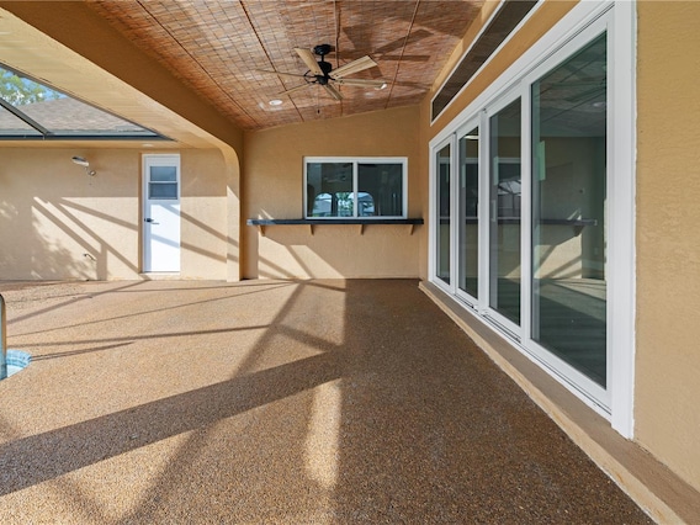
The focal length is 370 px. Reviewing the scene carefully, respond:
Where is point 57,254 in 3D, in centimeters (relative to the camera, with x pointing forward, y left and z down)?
(645, 501, -14)

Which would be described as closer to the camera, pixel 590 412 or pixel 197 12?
pixel 590 412

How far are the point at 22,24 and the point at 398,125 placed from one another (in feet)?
16.3

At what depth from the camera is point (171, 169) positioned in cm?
656

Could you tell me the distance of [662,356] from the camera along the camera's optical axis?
1.31 metres

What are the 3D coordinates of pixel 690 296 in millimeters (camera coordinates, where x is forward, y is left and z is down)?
(1206, -1115, 110)

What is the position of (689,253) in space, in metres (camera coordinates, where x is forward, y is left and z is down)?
(1.21, -1.12, -0.03)

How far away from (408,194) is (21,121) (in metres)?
5.92

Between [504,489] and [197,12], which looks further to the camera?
[197,12]

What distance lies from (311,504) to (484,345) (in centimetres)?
192

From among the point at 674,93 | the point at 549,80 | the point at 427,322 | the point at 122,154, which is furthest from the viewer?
the point at 122,154

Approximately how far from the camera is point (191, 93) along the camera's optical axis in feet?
15.0

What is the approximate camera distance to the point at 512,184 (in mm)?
2794

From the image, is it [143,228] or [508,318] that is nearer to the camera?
[508,318]

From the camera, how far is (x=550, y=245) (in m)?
2.27

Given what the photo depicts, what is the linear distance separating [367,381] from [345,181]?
4.62 meters

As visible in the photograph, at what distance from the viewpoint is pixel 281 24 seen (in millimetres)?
3328

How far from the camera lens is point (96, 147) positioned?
629cm

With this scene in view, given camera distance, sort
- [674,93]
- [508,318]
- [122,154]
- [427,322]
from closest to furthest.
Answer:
[674,93], [508,318], [427,322], [122,154]

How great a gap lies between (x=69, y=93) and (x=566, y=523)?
17.8 ft

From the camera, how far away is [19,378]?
2351 millimetres

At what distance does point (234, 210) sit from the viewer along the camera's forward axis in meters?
6.26

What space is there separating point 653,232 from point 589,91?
0.92 m
